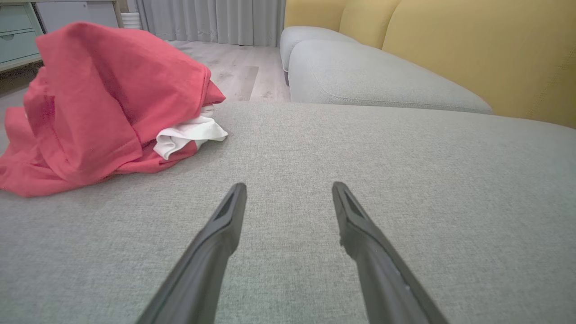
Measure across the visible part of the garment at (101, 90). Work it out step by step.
Actual size ≈ 12.8 cm
Edges: (87, 22), (119, 173)
Apparent size = √((119 − 87)² + (173 − 22)²) = 154 px
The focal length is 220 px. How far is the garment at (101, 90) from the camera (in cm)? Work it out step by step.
Depth = focal length × actual size / apparent size = 220 × 12.8 / 154 = 18.3 cm
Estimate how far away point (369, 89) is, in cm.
60.5
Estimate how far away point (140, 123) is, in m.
0.209
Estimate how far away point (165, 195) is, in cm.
18.6
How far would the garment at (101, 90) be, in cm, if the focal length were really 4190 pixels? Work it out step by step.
Depth = focal length × actual size / apparent size = 4190 × 12.8 / 154 = 348.3 cm
